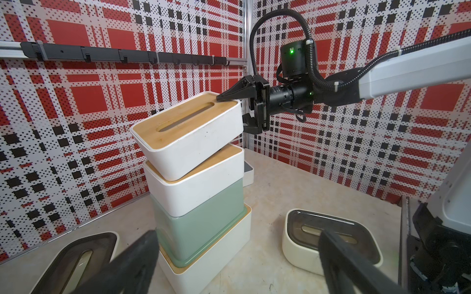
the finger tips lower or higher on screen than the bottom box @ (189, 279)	Higher
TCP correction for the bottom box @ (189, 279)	Left: 9.0 centimeters / down: 25.4 centimeters
